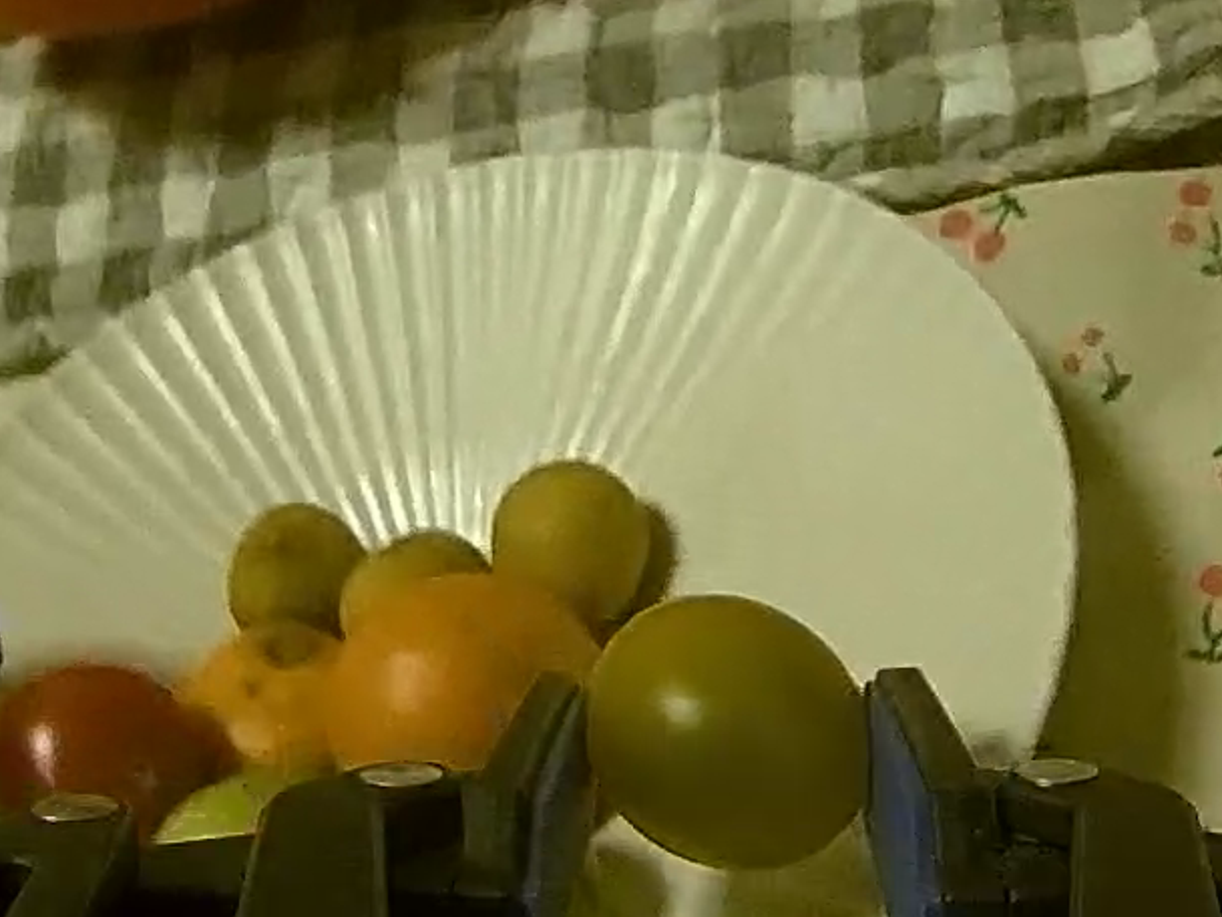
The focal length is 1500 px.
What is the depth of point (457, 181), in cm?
30.0
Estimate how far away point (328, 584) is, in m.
0.247
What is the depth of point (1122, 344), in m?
0.267
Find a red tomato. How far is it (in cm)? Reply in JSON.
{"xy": [103, 741], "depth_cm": 19.9}
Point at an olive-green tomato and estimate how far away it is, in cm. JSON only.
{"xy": [726, 724], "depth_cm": 13.6}
